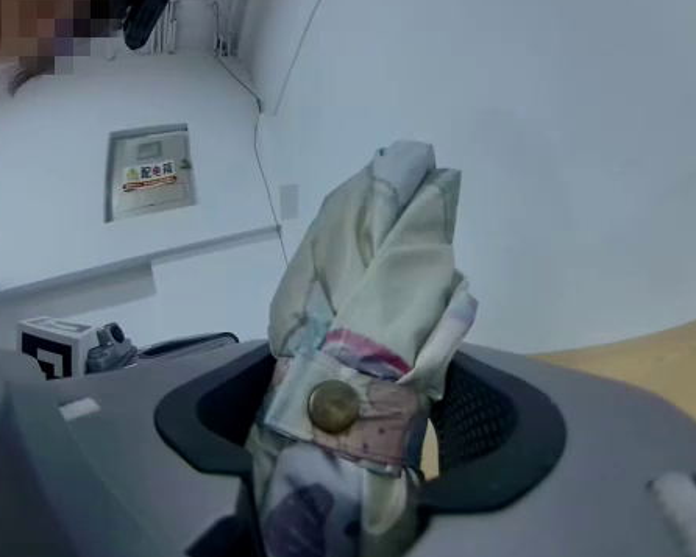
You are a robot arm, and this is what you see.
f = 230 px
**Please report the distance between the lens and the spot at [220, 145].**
About 111.8 centimeters.

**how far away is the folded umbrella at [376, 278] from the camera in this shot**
It's roughly 7.4 centimeters from the lens.

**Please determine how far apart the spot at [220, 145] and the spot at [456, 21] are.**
approx 130.5 centimeters

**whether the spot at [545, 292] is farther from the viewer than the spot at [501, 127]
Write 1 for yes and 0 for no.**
1

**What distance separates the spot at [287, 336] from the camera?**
Around 7.6 centimeters.

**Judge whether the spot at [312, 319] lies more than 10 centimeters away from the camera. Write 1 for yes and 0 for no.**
0

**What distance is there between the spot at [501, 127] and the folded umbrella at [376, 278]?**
Best guess: 50.8 centimeters.

